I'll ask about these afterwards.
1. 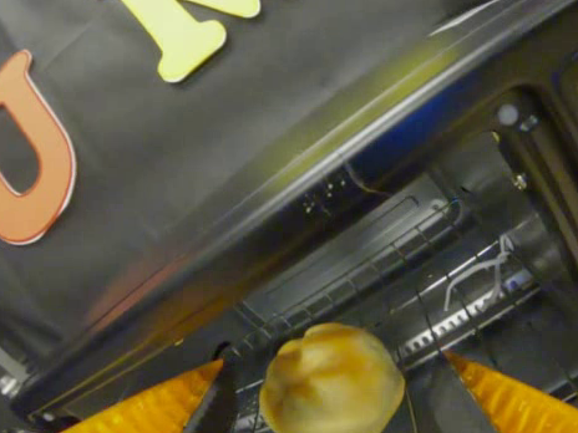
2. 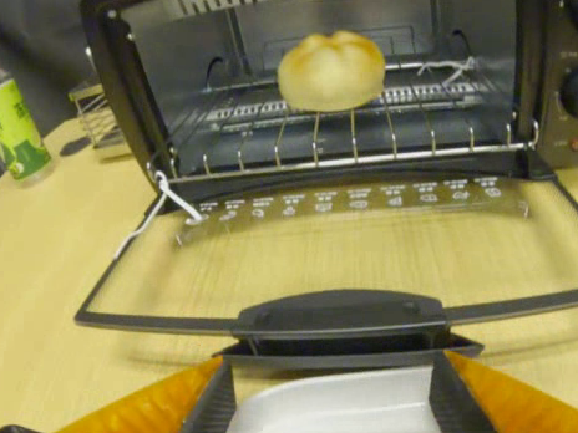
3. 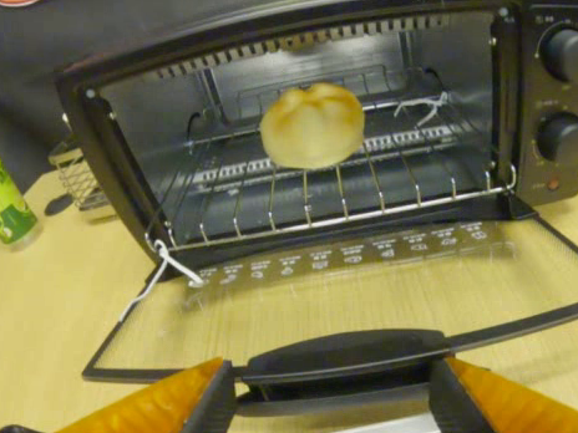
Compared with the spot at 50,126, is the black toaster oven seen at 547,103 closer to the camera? Yes.
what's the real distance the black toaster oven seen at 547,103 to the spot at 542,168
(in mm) 54 millimetres.
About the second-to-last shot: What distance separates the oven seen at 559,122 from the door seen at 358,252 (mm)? 162 millimetres.
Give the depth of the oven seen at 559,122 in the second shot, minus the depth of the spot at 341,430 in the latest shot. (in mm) 41 millimetres.
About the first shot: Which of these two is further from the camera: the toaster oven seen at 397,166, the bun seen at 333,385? The bun.
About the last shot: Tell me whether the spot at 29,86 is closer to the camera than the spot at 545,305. No.
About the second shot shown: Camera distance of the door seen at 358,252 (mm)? 240 millimetres.
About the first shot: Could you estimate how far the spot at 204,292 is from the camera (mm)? 100 millimetres.
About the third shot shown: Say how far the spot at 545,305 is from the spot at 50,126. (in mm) 746 millimetres.
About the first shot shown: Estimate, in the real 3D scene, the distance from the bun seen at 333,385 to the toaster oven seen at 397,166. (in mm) 102 millimetres.
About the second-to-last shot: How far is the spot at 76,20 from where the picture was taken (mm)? 548 millimetres.
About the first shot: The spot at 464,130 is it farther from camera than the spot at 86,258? No.
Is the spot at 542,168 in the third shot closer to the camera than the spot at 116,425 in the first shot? No.
